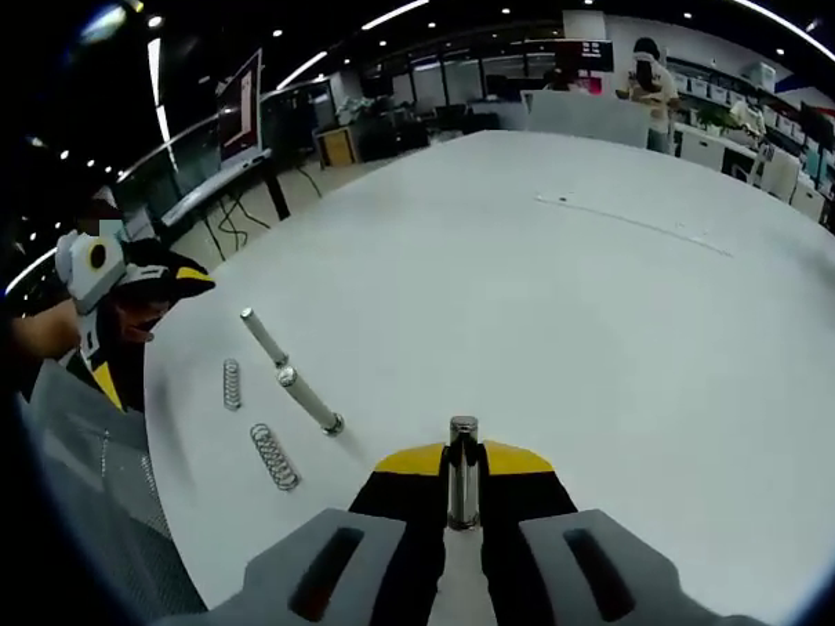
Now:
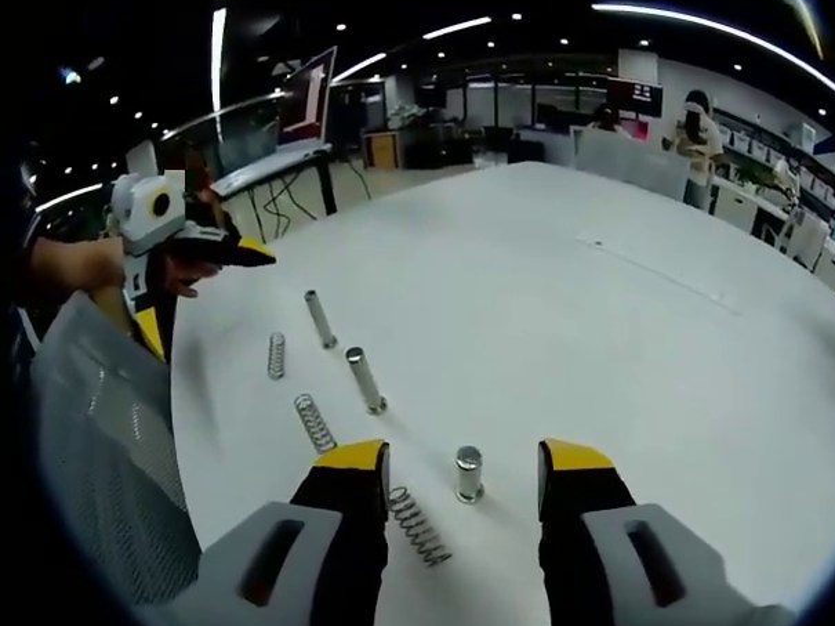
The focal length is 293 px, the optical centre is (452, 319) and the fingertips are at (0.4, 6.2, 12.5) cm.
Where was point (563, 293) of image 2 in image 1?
[530, 259]
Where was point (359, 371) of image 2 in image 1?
[301, 392]
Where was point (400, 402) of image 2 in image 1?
[357, 416]
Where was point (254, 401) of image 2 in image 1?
[216, 438]
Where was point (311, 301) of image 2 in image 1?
[250, 322]
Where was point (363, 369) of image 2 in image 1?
[304, 390]
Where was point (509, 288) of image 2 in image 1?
[468, 262]
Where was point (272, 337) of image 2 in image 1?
[225, 365]
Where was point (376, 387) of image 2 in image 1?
[324, 406]
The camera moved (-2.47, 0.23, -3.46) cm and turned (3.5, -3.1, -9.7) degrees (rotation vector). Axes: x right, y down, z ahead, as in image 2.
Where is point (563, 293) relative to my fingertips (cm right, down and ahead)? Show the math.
Same point in image 1: (530, 259)
Lens distortion: small
Corrected for the turn = (530, 259) rotated by (-3.5, 3.1, 9.7) degrees = (554, 292)
Parallax in x = 554 − 563 = -9 px, too small to triangulate
Estimated depth ≈ 30.8 cm
Right of the camera ≈ 12.3 cm
Down from the camera ≈ -2.8 cm
Offset = (right, down, depth) − fingertips = (12.3, -2.8, 30.8) − (0.4, 6.2, 12.5) = (11.9, -9.0, 18.3) cm
Would closing now pinch that exact spot? no
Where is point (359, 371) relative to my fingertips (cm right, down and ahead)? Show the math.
Same point in image 1: (301, 392)
Lens distortion: too large to triangulate
Estimated depth ≈ 17.5 cm
Right of the camera ≈ -5.8 cm
Down from the camera ≈ 3.3 cm
Offset = (right, down, depth) − fingertips = (-5.8, 3.3, 17.5) − (0.4, 6.2, 12.5) = (-6.2, -2.9, 5.0) cm
Would closing now pinch that exact spot? no
